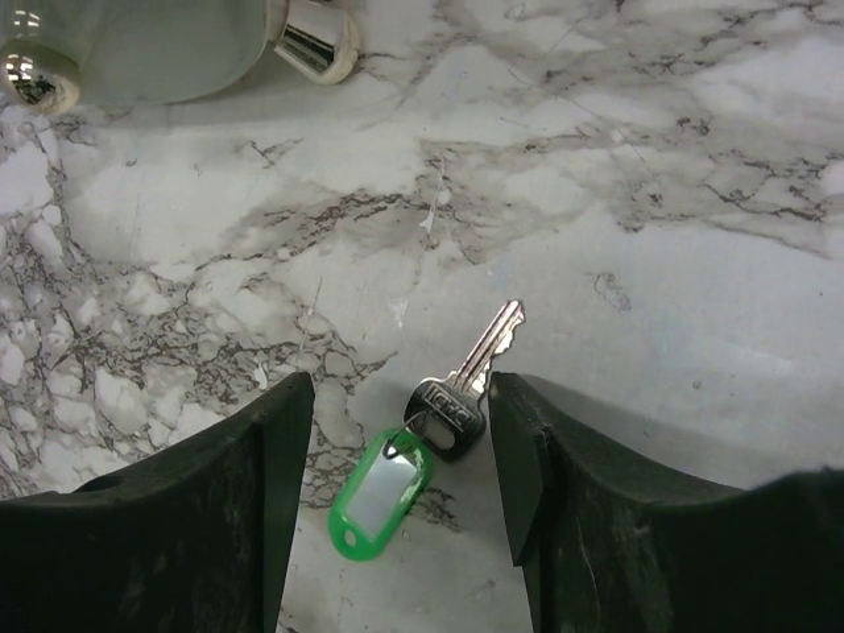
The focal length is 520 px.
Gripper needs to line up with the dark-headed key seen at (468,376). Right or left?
Right
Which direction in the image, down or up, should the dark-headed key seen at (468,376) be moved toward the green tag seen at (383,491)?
Down
